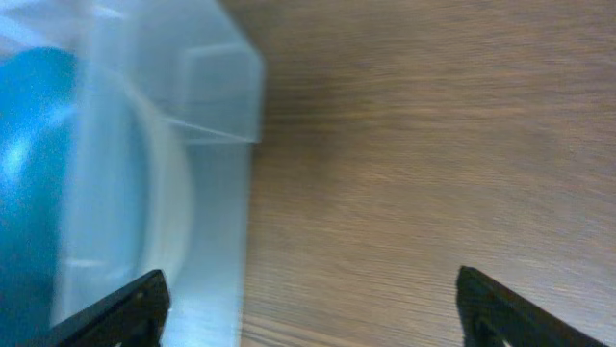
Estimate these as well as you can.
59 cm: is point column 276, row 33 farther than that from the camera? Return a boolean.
False

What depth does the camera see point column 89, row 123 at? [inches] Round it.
9 in

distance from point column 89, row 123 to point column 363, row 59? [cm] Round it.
21 cm

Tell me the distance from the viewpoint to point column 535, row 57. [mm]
177 mm

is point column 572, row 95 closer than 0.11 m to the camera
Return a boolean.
False

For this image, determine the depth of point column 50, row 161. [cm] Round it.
25 cm

